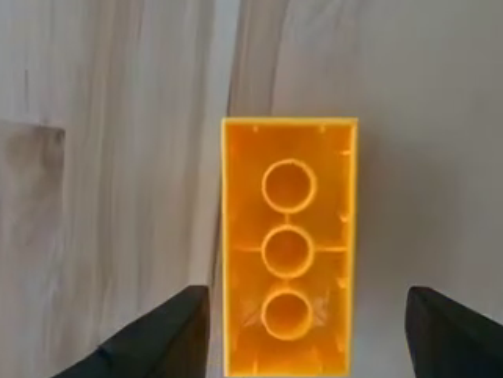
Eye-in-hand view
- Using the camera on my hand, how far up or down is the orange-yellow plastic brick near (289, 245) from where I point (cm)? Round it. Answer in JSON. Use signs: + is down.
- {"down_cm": -1}
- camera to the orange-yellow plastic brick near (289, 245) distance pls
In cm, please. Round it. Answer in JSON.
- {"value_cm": 12}
